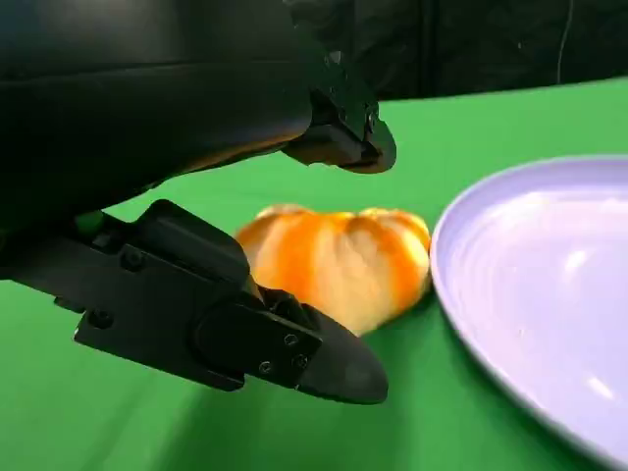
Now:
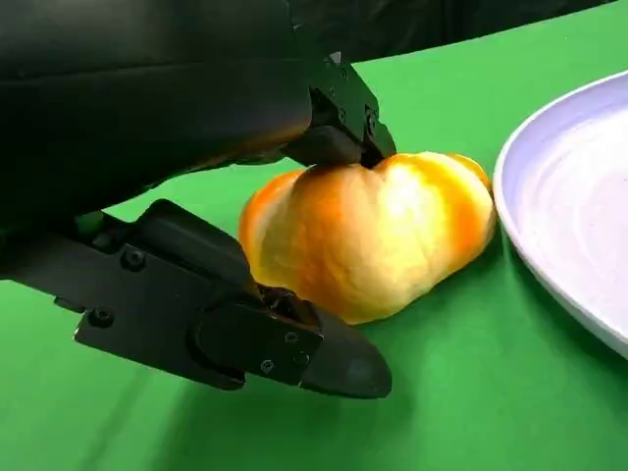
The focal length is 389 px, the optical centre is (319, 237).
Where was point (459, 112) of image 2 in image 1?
[417, 169]
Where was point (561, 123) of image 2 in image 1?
[492, 198]
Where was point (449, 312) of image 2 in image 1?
[384, 348]
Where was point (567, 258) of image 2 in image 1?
[478, 313]
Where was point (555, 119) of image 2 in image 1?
[488, 194]
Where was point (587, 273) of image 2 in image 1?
[490, 327]
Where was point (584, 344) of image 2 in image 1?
[479, 383]
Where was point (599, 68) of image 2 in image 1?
[533, 148]
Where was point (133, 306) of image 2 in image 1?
on the gripper
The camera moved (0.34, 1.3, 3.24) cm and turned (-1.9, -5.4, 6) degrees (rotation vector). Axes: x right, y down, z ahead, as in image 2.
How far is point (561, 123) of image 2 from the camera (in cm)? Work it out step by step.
In image 1: (492, 198)
Lens distortion: small
Corrected for the turn = (492, 198) rotated by (1.9, 5.4, -6) degrees = (533, 162)
Disparity in y = 162 - 123 = 39 px
Pixels from centre = 162 - 237 = -75 px
Depth = (focal length × move down - pixels from centre × move ahead) / disparity = (389 × 1.3 - (-75) × 3.24) / 39 = (505.7 - (-243)) / 39 = 748.7 / 39 = 19.2 cm
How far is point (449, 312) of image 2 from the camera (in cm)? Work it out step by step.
In image 1: (384, 348)
Lens distortion: small
Corrected for the turn = (384, 348) rotated by (1.9, 5.4, -6) degrees = (432, 327)
Disparity in x = 432 - 449 = -17 px
Pixels from centre = 432 - 319 = 113 px
Depth = (focal length × move right - pixels from centre × move ahead) / disparity = (389 × 0.34 - 113 × 3.24) / (-17) = (132.26 - 366.12) / (-17) = -233.86 / (-17) = 13.8 cm
